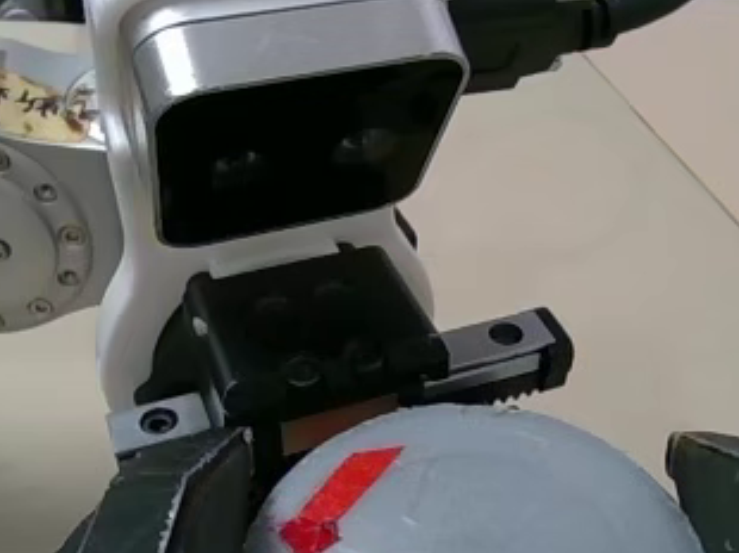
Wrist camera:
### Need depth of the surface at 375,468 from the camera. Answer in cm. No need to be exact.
9

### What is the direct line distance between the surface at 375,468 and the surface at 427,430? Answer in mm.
8

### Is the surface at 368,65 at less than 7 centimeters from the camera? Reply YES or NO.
NO

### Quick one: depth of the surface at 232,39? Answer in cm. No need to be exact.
12

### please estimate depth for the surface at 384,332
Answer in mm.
150

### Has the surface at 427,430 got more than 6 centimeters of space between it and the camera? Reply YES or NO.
YES

